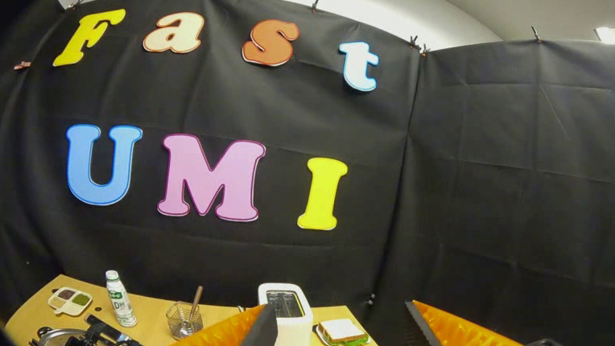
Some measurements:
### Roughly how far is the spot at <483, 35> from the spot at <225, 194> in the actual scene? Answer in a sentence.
Between the spot at <483, 35> and the spot at <225, 194>, the distance is 3419 millimeters.

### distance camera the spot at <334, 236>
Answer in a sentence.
The distance from the camera to the spot at <334, 236> comes out to 1063 millimeters.

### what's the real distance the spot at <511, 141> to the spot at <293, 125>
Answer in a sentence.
In the real scene, the spot at <511, 141> and the spot at <293, 125> are separated by 893 millimeters, point to point.

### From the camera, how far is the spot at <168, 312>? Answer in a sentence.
The estimated depth of the spot at <168, 312> from the camera is 558 millimeters.

